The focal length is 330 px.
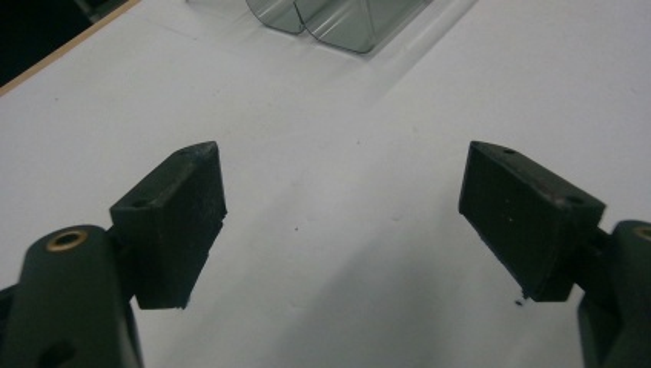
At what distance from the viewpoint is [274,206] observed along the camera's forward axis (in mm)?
153

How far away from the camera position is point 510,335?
10.0cm

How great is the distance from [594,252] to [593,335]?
1.6 cm

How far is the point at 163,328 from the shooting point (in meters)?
0.133

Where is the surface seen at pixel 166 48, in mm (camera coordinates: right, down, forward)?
(-134, -114, 277)

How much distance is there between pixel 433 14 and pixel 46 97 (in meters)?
0.322

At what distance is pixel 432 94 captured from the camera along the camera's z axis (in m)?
0.165

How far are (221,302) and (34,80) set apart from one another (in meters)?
0.336

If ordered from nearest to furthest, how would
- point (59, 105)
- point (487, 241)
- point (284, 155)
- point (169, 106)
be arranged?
point (487, 241) → point (284, 155) → point (169, 106) → point (59, 105)

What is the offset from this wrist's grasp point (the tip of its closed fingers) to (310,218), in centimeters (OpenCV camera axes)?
(-1.1, 1.9, 3.6)

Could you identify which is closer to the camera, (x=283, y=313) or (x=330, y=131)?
(x=283, y=313)

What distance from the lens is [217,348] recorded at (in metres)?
0.123

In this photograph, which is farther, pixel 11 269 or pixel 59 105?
pixel 59 105

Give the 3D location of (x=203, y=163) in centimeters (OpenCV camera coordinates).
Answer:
(-3.5, -0.6, 9.4)

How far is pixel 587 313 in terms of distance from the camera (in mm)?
67

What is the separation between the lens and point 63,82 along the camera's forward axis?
0.976 feet

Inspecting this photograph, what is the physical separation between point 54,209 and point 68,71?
18.3 cm

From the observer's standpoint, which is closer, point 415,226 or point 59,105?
point 415,226

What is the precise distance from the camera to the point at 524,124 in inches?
5.52

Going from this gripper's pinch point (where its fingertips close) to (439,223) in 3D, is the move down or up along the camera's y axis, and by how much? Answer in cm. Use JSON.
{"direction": "down", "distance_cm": 1.9}

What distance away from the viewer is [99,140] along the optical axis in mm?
226

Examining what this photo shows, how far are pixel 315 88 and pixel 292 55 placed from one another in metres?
0.042

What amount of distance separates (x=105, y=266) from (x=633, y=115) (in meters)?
0.179

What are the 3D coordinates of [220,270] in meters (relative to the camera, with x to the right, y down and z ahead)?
(-0.045, 0.036, 0.141)

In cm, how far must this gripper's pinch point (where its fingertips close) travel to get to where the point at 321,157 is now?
5.5

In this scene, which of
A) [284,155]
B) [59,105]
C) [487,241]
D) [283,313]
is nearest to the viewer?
[487,241]

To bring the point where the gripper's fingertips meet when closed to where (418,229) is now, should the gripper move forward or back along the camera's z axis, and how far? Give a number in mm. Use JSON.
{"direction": "forward", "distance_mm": 20}
